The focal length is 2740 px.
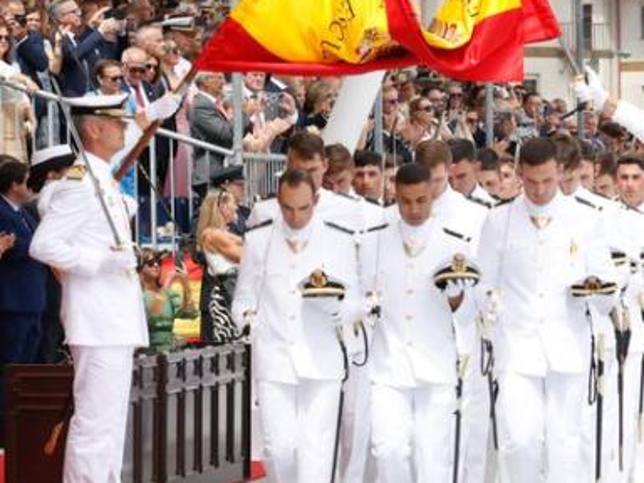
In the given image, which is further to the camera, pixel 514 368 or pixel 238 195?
pixel 238 195

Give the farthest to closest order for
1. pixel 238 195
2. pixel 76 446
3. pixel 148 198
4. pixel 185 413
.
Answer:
pixel 148 198, pixel 238 195, pixel 185 413, pixel 76 446

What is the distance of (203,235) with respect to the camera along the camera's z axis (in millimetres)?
18321

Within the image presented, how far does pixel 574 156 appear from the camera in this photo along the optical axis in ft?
46.8

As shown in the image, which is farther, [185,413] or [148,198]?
[148,198]

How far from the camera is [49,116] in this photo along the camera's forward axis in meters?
22.2

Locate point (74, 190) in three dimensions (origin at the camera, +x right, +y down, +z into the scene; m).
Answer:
(-1.18, -0.25, 13.07)

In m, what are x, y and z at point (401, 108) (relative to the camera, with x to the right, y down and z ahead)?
(0.87, -1.47, 30.26)

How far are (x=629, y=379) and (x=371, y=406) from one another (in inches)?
142

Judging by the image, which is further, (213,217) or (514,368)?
(213,217)

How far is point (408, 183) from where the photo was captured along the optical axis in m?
14.0

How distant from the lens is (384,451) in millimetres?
13983

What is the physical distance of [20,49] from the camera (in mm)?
23027

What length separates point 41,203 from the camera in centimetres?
1322

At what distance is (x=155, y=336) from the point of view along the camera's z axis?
67.3 feet

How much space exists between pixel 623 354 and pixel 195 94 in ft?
29.8

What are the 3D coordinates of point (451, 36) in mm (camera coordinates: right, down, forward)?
(887, -1404, 18838)

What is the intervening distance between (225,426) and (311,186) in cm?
482

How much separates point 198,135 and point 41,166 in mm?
11320

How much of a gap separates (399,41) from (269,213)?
4089mm

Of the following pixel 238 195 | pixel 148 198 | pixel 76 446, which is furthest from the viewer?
pixel 148 198

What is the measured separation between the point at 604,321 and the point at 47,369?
317 centimetres

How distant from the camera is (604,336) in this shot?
1421cm
